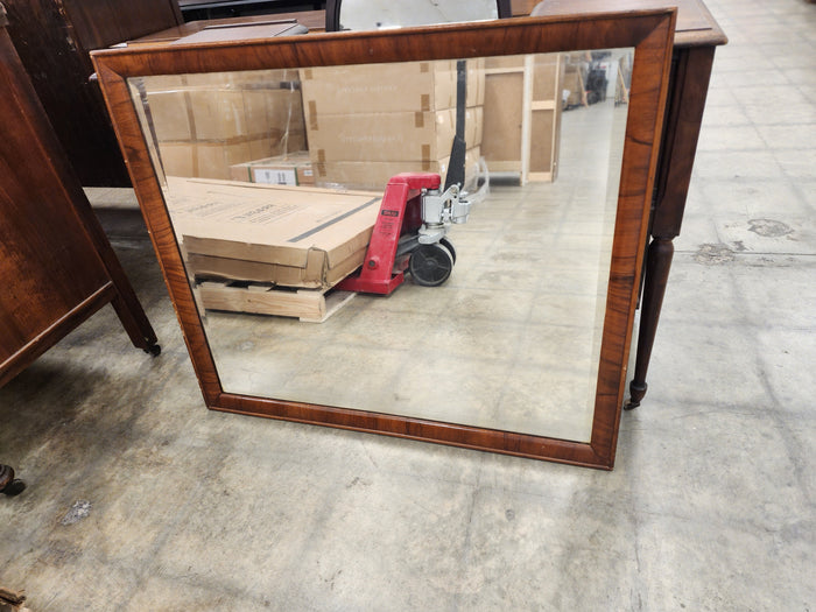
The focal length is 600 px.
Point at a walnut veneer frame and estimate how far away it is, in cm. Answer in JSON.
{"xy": [405, 50], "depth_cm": 89.5}
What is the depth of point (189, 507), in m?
1.113
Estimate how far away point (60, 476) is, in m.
1.206
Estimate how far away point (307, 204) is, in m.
1.223
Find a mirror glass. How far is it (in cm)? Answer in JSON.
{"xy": [328, 206], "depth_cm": 123.4}
